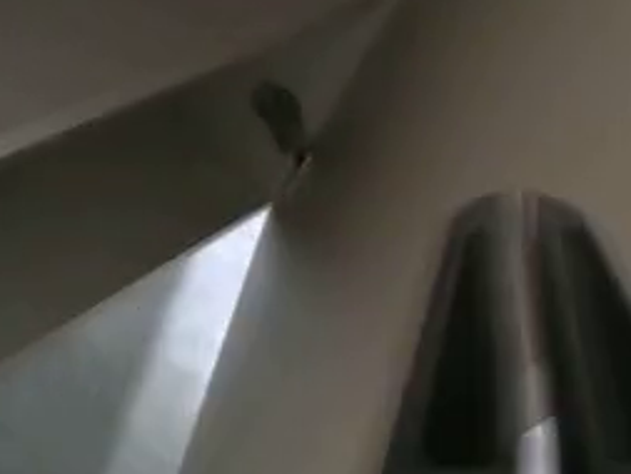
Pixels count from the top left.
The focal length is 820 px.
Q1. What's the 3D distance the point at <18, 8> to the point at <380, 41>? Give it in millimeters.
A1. 239 mm

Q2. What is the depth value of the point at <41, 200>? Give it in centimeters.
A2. 66.9 cm

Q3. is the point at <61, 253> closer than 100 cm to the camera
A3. yes

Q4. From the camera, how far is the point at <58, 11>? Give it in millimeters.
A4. 425 mm

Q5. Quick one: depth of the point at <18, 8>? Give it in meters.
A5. 0.417 m

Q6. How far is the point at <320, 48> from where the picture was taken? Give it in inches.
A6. 24.3 in

